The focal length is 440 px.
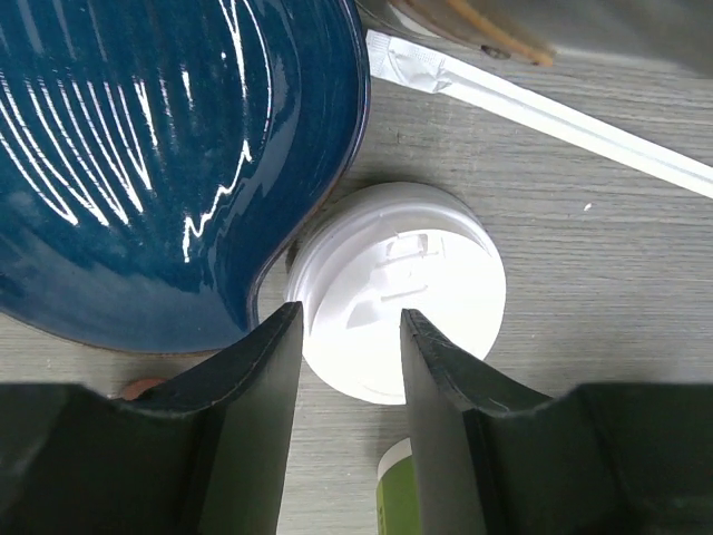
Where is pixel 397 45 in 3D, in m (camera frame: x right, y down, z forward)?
(0.013, -0.077, 0.150)

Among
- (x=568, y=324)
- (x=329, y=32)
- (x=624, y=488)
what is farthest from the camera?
(x=568, y=324)

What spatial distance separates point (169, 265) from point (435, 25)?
12.9 cm

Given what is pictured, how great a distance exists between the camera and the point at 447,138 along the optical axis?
0.174 metres

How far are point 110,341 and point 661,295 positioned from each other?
262 millimetres

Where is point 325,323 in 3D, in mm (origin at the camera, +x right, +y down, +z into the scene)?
(-13, 22, 170)

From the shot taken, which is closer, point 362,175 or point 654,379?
point 362,175

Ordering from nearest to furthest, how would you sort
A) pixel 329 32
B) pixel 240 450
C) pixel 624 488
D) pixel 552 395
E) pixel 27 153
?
pixel 624 488, pixel 240 450, pixel 329 32, pixel 27 153, pixel 552 395

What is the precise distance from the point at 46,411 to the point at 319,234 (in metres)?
0.139

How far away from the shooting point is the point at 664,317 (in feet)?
0.767

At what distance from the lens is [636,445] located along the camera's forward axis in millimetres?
32

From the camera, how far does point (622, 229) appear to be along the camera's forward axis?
0.203 meters

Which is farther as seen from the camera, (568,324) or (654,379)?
(654,379)

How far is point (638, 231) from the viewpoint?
20.5 cm

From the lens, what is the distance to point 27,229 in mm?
151

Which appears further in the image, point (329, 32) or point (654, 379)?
point (654, 379)

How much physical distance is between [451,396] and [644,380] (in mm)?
243

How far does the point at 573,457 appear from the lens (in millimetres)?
39

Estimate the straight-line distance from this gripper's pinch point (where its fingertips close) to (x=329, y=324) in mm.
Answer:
23

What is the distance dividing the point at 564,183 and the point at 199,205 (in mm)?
151

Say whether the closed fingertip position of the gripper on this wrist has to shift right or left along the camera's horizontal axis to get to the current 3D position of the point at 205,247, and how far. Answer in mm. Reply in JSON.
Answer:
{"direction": "left", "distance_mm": 53}

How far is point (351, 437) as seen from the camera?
25.2 cm

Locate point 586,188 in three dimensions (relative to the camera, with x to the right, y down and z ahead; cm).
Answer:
(10.1, -3.4, 19.1)

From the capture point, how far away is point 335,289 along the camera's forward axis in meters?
0.167

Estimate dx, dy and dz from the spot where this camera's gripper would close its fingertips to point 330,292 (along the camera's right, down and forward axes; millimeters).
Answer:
(-8, -8, 18)

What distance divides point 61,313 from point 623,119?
23.4 centimetres

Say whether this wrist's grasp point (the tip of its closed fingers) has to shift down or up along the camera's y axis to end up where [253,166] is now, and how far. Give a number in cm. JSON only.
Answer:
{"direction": "up", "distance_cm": 5.2}
